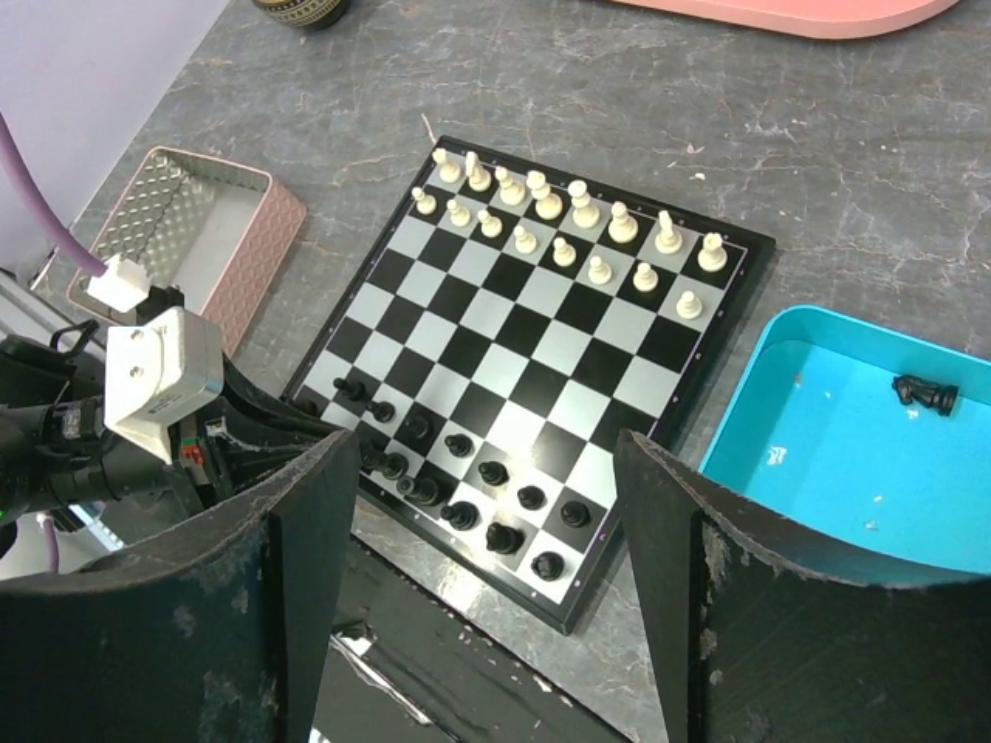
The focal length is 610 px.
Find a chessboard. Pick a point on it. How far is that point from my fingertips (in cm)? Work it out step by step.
Where the fingertips would meet: pixel (483, 446), depth ≈ 14.9 cm
Chessboard: pixel (493, 344), depth ≈ 43.0 cm
Forward = object depth - fingertip depth = 43.0 - 14.9 = 28.1 cm
Right of the fingertips ≈ 0.2 cm
Down from the fingertips ≈ -3.8 cm
Straight-line distance = sqrt(forward^2 + right^2 + down^2) = sqrt(28.1^2 + 0.2^2 + (-3.8)^2) = 28.4 cm
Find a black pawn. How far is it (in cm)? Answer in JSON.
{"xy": [548, 564], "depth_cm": 35.9}
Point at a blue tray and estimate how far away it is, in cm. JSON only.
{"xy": [816, 440], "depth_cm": 35.8}
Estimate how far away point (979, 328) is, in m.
0.351
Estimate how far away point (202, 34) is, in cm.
72.1
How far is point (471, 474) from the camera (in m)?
0.406
